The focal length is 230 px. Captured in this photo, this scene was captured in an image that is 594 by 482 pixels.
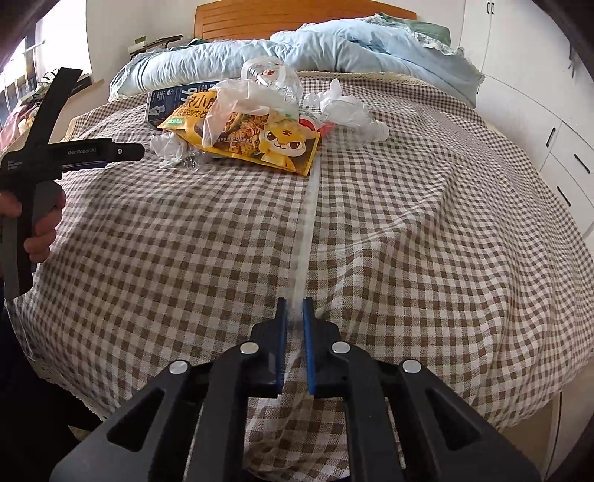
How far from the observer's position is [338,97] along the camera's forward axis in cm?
30.4

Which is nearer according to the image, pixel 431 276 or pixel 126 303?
pixel 126 303

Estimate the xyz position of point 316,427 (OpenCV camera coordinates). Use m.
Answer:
(0.011, 0.097, 0.094)

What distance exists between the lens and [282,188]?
21.1 centimetres

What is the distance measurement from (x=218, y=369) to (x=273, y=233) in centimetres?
11.2

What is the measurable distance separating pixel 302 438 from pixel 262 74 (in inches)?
13.54

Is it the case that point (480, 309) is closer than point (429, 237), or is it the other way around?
point (480, 309)

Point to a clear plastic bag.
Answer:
(174, 150)

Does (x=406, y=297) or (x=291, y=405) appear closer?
(x=291, y=405)

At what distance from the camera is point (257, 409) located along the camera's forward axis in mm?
93

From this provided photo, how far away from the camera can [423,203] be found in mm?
197

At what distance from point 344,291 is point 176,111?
306 millimetres

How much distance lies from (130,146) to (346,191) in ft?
0.721

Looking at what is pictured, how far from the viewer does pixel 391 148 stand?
0.949ft

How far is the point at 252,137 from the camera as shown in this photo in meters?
0.224

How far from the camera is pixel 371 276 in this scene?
136 mm

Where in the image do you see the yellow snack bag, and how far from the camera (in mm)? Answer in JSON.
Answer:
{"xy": [259, 136], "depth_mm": 224}

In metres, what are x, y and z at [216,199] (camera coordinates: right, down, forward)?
(-0.069, -0.041, 0.190)

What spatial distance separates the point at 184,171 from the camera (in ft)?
0.771
